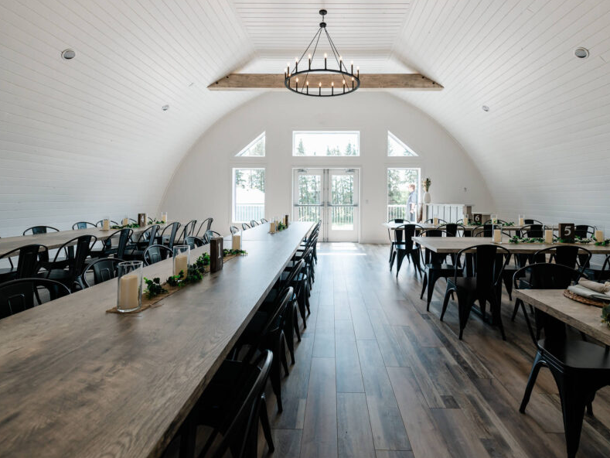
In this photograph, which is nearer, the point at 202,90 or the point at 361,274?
the point at 361,274

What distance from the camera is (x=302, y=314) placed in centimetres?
337

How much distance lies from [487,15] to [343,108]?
4835mm

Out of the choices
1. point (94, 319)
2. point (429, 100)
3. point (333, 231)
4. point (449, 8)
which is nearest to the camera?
point (94, 319)

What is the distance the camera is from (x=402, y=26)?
228 inches

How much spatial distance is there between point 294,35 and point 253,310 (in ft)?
19.2

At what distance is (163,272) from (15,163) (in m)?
4.24

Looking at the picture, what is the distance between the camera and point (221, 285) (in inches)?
77.9

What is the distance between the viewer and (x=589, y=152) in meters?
4.98

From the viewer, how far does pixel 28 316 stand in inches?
58.6

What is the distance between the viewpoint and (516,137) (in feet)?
20.9

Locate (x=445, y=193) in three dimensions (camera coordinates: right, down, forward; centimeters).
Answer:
(363, -92, 903)

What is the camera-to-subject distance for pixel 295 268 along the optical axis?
2.37 meters

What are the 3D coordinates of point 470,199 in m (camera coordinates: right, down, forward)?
(4.26, -0.76, 8.97)

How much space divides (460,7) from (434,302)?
153 inches

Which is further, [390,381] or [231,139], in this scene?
[231,139]

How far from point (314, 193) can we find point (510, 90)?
511 cm

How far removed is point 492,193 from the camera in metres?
8.81

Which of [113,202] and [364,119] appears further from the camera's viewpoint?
[364,119]

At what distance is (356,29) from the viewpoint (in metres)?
5.92

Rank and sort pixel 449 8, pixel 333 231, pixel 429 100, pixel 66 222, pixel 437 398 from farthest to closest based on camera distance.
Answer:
1. pixel 333 231
2. pixel 429 100
3. pixel 66 222
4. pixel 449 8
5. pixel 437 398

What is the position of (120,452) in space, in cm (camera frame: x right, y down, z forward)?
(-32, 40, 67)

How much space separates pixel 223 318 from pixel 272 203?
8.08m
